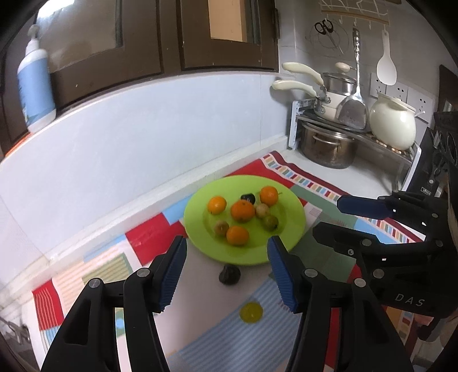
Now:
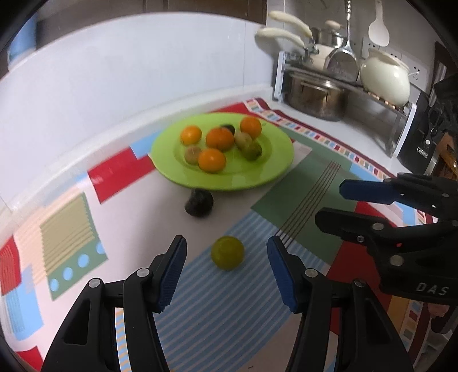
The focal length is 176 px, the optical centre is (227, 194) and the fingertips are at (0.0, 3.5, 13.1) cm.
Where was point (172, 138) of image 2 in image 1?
[200, 204]
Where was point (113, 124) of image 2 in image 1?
[145, 191]
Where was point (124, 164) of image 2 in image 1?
[158, 230]
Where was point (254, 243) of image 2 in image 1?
[270, 303]
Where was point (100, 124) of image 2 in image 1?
[133, 192]
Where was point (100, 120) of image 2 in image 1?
[133, 189]
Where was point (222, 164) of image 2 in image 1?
[246, 238]
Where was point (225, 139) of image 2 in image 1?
[248, 212]
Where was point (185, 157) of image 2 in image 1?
[215, 231]
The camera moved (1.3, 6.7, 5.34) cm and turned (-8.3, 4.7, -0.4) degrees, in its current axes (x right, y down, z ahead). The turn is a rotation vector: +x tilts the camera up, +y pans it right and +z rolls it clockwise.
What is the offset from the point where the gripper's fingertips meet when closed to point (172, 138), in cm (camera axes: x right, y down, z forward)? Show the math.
Match in image 1: (200, 204)
Lens distortion: too large to triangulate
Depth: about 27.1 cm
Right of the camera: about -9.1 cm
Down from the camera: about -9.3 cm
Offset = (right, down, depth) - fingertips = (-9.1, -9.3, 27.1) - (0.0, 3.5, 13.1) = (-9.1, -12.8, 14.0) cm
Would the fingertips close on that exact spot? no
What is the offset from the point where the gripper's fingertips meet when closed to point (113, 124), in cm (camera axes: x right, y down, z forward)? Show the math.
Match in image 1: (145, 191)
Lens distortion: too large to triangulate
Depth: about 22.7 cm
Right of the camera: about -18.6 cm
Down from the camera: about -11.4 cm
Offset = (right, down, depth) - fingertips = (-18.6, -11.4, 22.7) - (0.0, 3.5, 13.1) = (-18.6, -14.9, 9.6) cm
Would the fingertips close on that exact spot? no
